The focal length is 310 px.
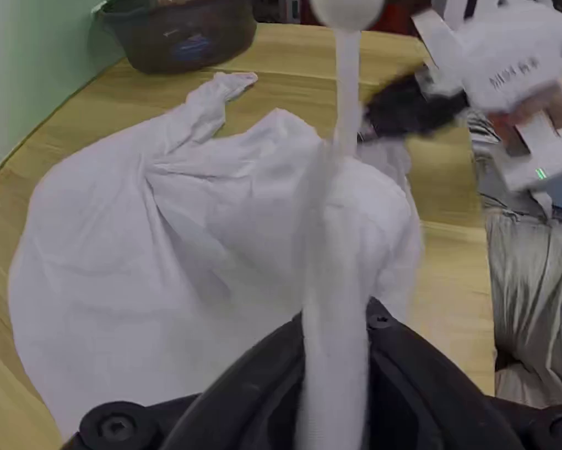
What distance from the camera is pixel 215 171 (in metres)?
0.34

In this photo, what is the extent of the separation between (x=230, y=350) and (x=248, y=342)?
0.02 m

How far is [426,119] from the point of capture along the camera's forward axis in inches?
9.16

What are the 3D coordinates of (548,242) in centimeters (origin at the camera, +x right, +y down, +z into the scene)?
(40.4, 4.8, 36.4)

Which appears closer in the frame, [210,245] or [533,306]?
[210,245]

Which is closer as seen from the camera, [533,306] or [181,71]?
[533,306]

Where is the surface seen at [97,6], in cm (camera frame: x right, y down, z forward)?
(-43.9, -44.3, 51.3)

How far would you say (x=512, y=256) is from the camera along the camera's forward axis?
375 millimetres

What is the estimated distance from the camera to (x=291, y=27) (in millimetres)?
654

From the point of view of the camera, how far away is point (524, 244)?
0.38 m

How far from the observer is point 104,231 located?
324 mm

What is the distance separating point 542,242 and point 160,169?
0.55 meters

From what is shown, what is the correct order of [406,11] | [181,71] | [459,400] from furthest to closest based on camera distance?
[406,11]
[181,71]
[459,400]

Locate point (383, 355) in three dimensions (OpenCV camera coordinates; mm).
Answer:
(26, 37, 79)

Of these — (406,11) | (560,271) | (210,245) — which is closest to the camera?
(210,245)

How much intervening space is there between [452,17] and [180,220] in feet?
4.49

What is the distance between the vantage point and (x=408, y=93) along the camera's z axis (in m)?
0.24

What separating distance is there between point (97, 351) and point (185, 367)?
0.293 ft

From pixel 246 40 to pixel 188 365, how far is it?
1.930ft

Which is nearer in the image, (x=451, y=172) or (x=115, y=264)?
(x=115, y=264)

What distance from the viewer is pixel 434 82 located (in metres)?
0.22

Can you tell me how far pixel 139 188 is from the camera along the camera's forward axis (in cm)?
35.0

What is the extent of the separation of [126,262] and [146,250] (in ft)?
0.08
